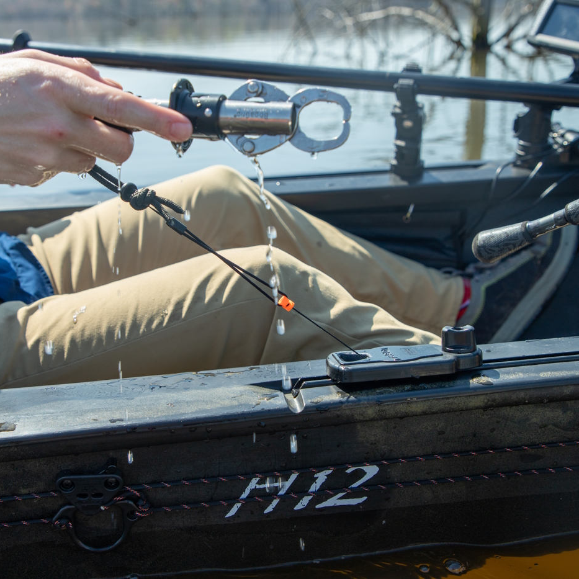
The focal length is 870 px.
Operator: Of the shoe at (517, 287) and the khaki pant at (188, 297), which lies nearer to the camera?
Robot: khaki pant
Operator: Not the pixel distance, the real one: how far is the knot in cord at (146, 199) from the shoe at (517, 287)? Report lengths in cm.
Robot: 63.4
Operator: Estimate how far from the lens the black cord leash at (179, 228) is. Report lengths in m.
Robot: 0.856
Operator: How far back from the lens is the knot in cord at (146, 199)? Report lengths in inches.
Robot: 33.1
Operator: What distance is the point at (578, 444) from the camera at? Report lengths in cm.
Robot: 82.4
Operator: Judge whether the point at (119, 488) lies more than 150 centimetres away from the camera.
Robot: No
